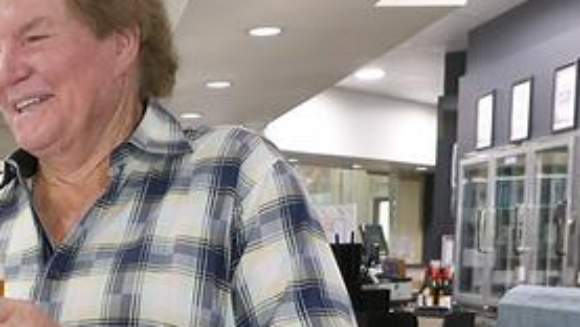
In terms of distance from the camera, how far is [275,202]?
1093 millimetres

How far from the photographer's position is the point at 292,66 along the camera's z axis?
6.26 meters

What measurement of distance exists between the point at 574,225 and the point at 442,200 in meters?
3.99

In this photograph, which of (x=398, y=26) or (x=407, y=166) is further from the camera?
(x=407, y=166)

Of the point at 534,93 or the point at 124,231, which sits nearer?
the point at 124,231

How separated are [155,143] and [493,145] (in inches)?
298

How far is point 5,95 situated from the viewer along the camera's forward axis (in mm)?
1114

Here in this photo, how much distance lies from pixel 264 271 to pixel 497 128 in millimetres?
7616

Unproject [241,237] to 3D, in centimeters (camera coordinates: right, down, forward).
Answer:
(-7, 10, 110)

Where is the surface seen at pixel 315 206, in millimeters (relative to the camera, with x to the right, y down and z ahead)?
(33, 63, 1155)

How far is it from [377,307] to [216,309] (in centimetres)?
174

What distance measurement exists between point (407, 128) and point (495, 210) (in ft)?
16.7

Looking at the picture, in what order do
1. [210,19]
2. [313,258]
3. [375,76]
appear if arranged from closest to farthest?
[313,258] < [210,19] < [375,76]

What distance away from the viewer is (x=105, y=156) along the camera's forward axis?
1.21 metres

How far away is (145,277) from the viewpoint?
1072 millimetres

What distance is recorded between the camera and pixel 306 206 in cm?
111

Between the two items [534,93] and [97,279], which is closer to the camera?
[97,279]

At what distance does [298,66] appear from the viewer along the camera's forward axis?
626cm

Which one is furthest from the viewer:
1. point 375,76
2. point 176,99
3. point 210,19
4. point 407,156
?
point 407,156

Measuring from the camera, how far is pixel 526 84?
790 cm

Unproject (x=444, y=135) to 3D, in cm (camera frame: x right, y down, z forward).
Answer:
(199, -35, 1111)

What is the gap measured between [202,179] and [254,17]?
145 inches

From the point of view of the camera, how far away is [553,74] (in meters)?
7.48
